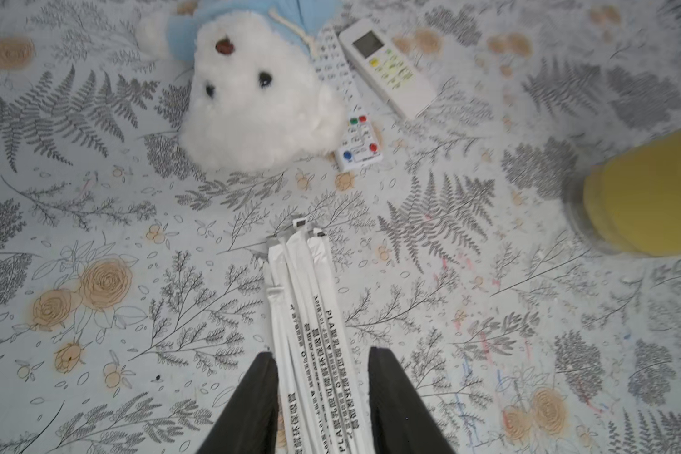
Question: Along the approach axis only, how far from the fingertips to the yellow cup (metres)? Answer in a sentence.
Answer: Measured along the approach axis, the fingertips are short of the yellow cup by 0.177 m.

Question: Sideways and up-down adjustment to point the claw at the long white remote at pixel (385, 68) (metres)? Answer in a sentence.
Answer: To face the long white remote at pixel (385, 68) head-on, the hand should translate 0.077 m to the right and 0.043 m up.

Question: What is the projected distance from the fingertips to the long white remote at pixel (385, 68) along the approach direction (metres)? Answer in a sentence.
Answer: Counting only the direction the gripper points, the long white remote at pixel (385, 68) is ahead of the jaw tips by 0.319 m.

Question: Camera view: the yellow cup left or right of the gripper? Answer in a sentence.
Answer: Aligning the TCP with the yellow cup requires a shift to the right.

